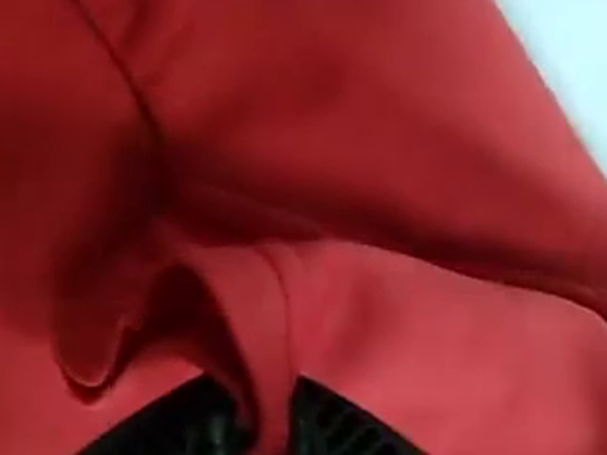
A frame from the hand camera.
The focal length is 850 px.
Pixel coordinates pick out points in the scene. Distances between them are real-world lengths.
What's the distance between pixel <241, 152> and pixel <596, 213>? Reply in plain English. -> I get 75 mm.
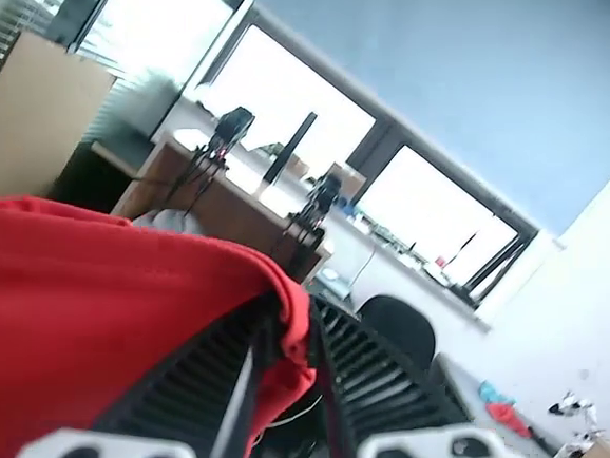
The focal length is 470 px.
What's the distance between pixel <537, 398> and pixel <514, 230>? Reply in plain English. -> I get 895 mm.
